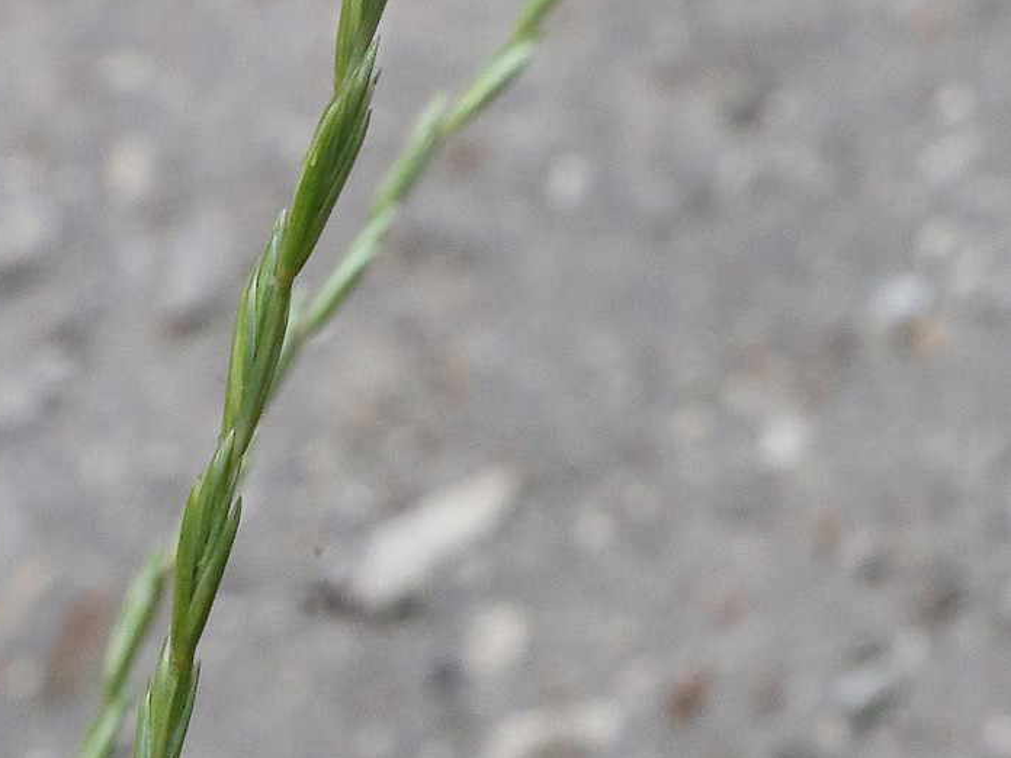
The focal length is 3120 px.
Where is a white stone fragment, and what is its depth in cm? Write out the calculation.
Pixel: (423, 545)
Edges: (344, 603), (513, 478)
Span in pixels = √((513 − 344)² + (603 − 478)²) = 210 px
Actual span ≈ 1.2 cm
Distance from the camera = focal length × actual span / span in pixels = 3120 × 1.2 / 210 = 17.8 cm
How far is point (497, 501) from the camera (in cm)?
18.1
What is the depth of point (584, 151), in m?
0.191
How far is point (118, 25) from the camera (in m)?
0.211
